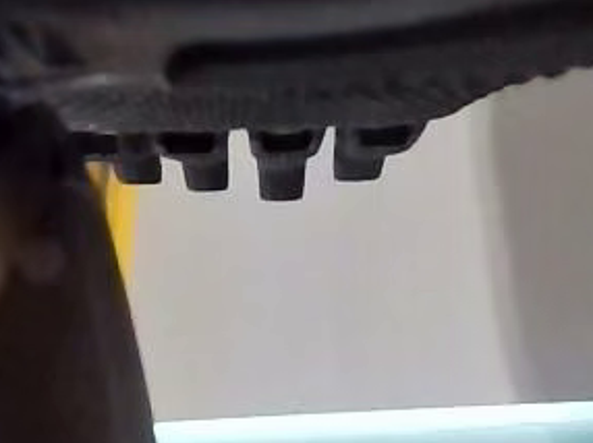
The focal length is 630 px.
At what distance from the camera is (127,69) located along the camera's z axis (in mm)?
48

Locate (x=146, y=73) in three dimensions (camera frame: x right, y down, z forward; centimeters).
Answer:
(-1.2, -1.2, 4.8)

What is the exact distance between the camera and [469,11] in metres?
0.049

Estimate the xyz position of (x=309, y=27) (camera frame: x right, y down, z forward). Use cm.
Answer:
(0.1, -1.4, 4.7)

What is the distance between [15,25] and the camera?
1.72 inches

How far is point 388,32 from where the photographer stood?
49mm

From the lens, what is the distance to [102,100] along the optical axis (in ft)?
0.175

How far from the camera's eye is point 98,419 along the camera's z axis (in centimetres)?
5.9

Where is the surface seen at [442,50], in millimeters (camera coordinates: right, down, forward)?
(11, -13, 52)

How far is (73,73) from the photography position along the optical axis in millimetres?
48

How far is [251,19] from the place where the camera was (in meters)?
0.046

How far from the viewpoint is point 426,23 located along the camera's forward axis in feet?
0.163
